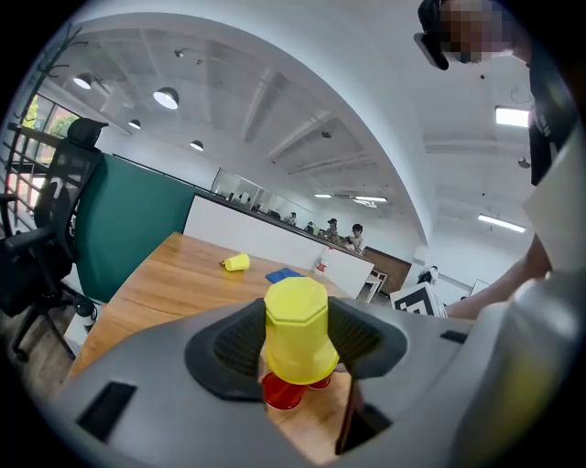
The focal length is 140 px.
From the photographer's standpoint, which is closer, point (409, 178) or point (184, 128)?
point (409, 178)

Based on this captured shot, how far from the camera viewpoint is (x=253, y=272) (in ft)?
1.85

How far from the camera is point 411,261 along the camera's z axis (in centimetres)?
346.0

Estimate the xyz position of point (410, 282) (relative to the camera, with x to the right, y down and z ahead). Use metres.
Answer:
(3.577, 1.518, 3.311)

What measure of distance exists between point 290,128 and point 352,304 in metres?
4.24

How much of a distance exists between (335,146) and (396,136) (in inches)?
88.67

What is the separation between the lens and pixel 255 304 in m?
0.08

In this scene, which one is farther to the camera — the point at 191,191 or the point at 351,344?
the point at 191,191

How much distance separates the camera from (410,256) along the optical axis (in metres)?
3.53

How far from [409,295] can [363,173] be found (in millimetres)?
4420

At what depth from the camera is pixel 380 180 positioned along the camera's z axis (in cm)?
351.8

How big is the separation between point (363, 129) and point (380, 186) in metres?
3.53

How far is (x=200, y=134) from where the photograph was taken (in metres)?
3.71

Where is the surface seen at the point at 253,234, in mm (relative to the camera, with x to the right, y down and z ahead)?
(-217, 6, 730)

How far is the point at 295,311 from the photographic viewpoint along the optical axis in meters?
0.08

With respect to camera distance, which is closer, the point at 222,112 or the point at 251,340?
the point at 251,340

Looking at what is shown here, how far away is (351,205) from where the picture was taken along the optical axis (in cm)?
544.8

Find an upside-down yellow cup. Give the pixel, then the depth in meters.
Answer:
[296,331], 0.078 meters
